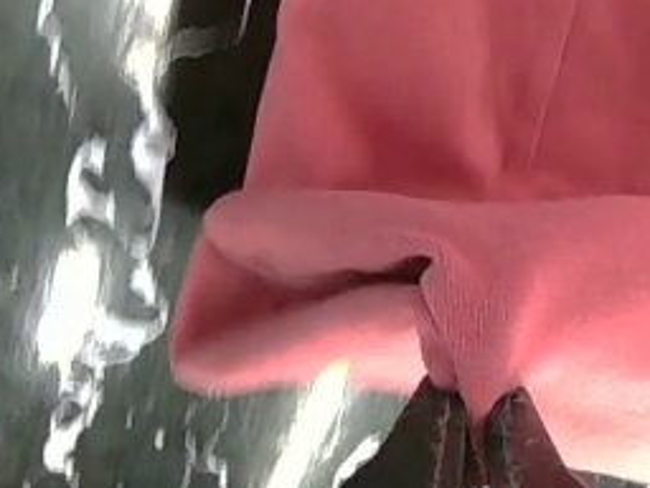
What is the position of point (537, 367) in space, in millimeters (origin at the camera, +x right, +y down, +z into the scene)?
(39, 23, 181)

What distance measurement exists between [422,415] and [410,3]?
135mm

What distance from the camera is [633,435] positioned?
0.658 ft

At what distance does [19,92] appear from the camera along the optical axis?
24.8 cm

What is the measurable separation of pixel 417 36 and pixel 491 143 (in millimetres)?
40

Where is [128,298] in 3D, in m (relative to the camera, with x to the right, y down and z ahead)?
(-0.056, 0.016, 0.300)

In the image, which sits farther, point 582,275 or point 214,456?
point 214,456

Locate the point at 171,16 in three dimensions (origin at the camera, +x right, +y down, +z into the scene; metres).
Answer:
(-0.035, -0.053, 0.243)

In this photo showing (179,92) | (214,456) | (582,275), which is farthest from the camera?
(214,456)

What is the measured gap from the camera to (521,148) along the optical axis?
272mm

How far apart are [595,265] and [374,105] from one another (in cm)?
8.2

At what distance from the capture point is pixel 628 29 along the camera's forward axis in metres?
0.262

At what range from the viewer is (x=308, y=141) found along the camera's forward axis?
248 mm

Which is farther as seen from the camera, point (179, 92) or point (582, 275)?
point (179, 92)

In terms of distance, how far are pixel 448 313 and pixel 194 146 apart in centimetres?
12.3

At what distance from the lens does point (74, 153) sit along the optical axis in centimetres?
26.3

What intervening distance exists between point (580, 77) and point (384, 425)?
0.178m

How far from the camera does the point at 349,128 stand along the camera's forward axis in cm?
25.0

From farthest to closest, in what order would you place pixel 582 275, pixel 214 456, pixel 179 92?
pixel 214 456, pixel 179 92, pixel 582 275

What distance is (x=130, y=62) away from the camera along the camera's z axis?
24.9 cm

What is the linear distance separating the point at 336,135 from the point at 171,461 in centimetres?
15.7

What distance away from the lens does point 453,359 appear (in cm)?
15.3

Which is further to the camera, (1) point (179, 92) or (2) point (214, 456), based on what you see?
(2) point (214, 456)
